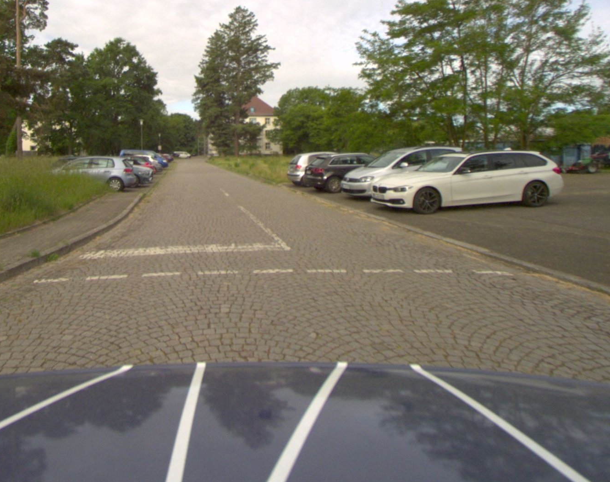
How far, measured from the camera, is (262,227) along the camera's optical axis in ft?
30.9

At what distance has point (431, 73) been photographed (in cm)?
1917

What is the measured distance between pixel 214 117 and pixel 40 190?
6961 cm

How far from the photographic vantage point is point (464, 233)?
9546 millimetres

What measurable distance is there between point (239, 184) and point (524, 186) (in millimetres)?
12381

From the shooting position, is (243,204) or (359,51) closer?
(243,204)

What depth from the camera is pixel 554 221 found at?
10.8 meters

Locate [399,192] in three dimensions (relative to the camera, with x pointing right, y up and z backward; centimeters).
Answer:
(216, 124, -1098)

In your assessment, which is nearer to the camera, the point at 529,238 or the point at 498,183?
the point at 529,238

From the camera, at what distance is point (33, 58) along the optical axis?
48766mm

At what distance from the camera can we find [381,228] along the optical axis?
10.4 metres

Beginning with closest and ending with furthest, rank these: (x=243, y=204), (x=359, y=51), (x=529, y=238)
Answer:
1. (x=529, y=238)
2. (x=243, y=204)
3. (x=359, y=51)

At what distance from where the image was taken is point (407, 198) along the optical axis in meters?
10.8

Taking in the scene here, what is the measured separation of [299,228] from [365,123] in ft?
42.2

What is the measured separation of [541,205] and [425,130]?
485 inches

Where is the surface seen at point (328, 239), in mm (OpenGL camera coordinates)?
(346, 46, -8427)

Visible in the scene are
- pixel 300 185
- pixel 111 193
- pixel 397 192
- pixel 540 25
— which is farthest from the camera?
pixel 540 25

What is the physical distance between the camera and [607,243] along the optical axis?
28.9ft

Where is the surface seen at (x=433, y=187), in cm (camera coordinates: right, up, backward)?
(290, 134, -1092)

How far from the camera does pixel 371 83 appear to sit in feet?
77.2

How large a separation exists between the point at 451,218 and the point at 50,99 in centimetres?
6270

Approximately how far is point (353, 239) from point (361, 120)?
13.4 meters

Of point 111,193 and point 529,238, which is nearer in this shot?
point 529,238
